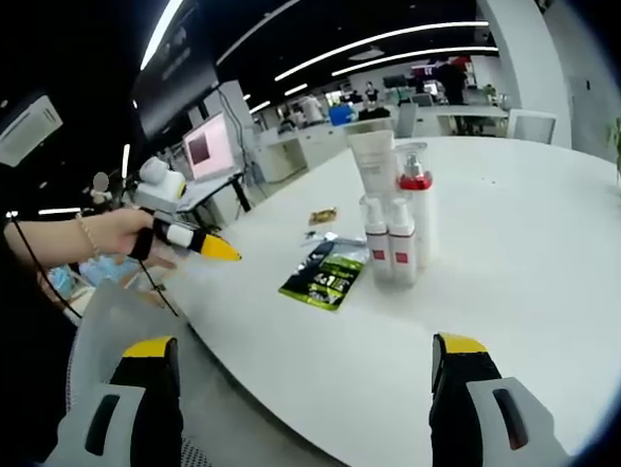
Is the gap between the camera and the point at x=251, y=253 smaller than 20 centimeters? no
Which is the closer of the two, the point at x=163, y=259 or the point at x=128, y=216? the point at x=128, y=216
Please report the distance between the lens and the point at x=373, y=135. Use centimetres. ~23.9 centimeters
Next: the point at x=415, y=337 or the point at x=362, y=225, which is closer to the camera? the point at x=415, y=337
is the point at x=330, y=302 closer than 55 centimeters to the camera yes
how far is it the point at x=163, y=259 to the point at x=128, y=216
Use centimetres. ~8.7 centimeters
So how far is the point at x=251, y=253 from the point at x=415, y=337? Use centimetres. ~38.5 centimeters
